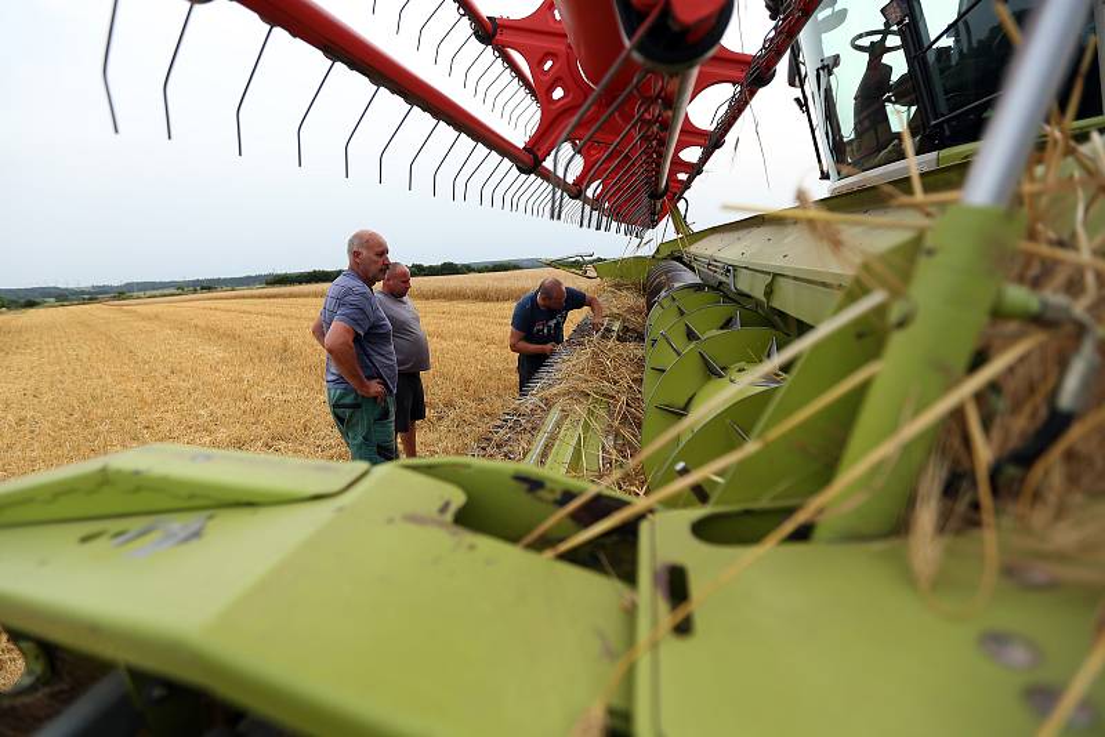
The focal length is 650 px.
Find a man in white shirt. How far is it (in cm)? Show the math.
Position in the image: (405, 354)
Edges: (397, 262), (415, 456)
Size in the image = sqrt((415 - 397)^2 + (456 - 262)^2) = 195 px
Physical size: about 141.8 cm
Depth = focal length * physical size / size in the image = 650 * 141.8 / 195 = 472.7 cm
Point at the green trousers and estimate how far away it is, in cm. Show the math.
Position in the image: (365, 424)
Edges: (332, 387), (392, 460)
Size in the image = sqrt((392 - 332)^2 + (460 - 387)^2) = 94 px
Physical size: about 58.9 cm
Depth = focal length * physical size / size in the image = 650 * 58.9 / 94 = 407.3 cm
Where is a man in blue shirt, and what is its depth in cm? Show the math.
Position in the image: (361, 352)
Edges: (355, 233), (366, 460)
Size in the image = sqrt((366 - 355)^2 + (460 - 233)^2) = 227 px
Physical size: about 134.9 cm
Depth = focal length * physical size / size in the image = 650 * 134.9 / 227 = 386.3 cm
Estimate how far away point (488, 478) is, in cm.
160.5
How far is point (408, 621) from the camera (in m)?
1.242
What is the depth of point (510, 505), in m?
1.598
